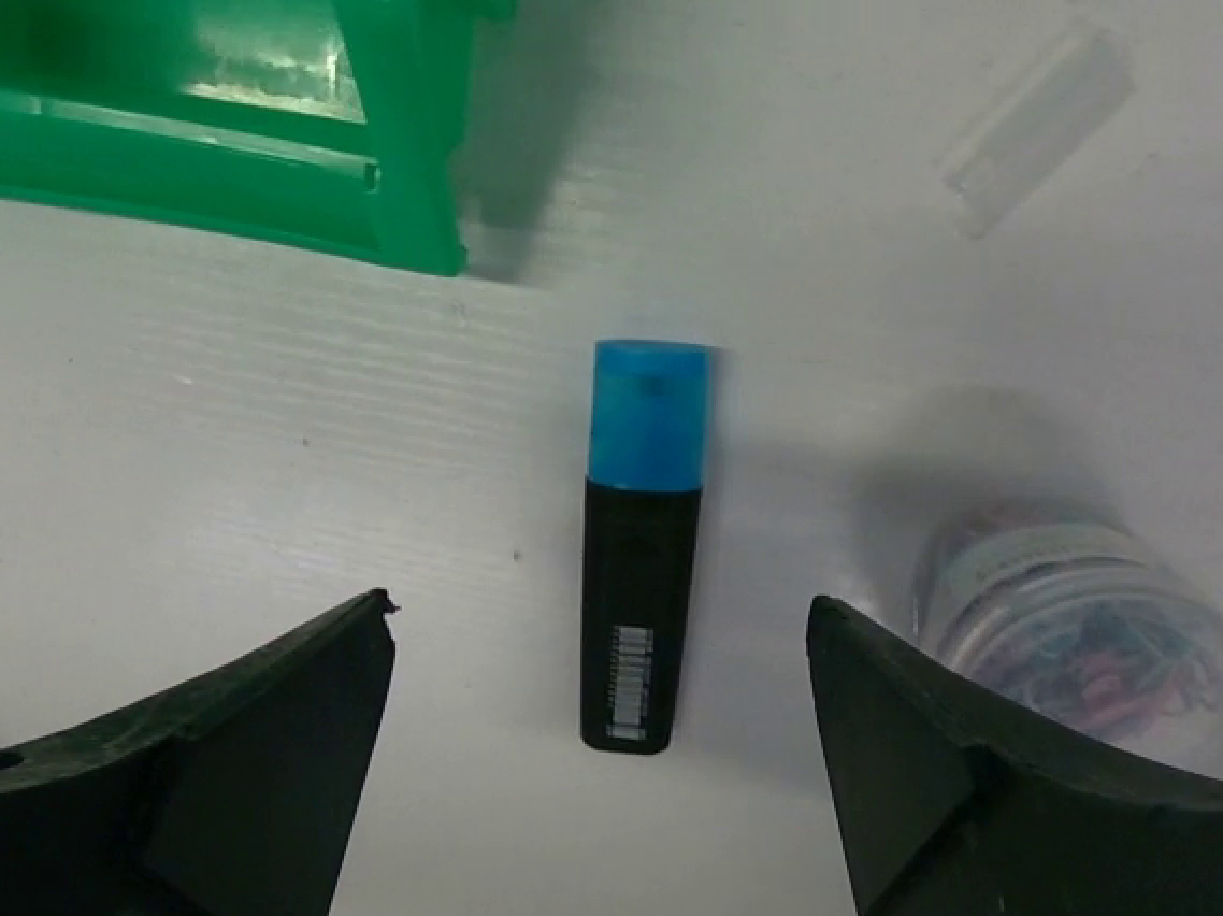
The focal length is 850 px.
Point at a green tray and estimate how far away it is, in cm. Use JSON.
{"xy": [301, 123], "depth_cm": 15.4}
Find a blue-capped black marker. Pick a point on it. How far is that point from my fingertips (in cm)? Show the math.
Where the fingertips would meet: pixel (596, 618), depth: about 14.9 cm
Blue-capped black marker: pixel (650, 398), depth: about 18.9 cm
Ahead = object depth - fingertip depth = 18.9 - 14.9 = 4.0 cm
Right of the fingertips: about 1.0 cm
Down from the fingertips: about -4.4 cm
Total distance = sqrt(ahead^2 + right^2 + down^2) = sqrt(4.0^2 + 1.0^2 + (-4.4)^2) = 6.0 cm
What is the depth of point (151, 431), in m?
0.21
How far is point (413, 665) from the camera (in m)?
0.23
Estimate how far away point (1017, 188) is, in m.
0.18
